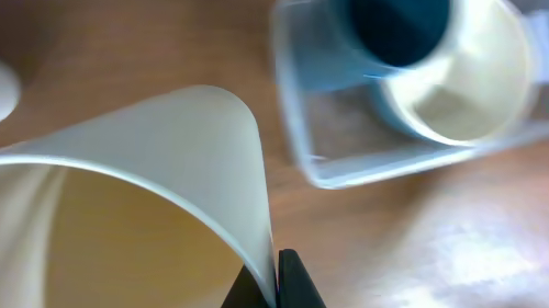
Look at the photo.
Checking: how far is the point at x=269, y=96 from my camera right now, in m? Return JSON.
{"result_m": 0.418}
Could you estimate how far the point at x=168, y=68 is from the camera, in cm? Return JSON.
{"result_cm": 39.9}
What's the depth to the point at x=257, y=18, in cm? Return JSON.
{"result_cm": 41.5}
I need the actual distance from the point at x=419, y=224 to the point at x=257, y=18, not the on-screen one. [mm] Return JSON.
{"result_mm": 325}
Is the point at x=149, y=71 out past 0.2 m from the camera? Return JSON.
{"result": true}
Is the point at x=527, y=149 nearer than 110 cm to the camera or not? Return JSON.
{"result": true}
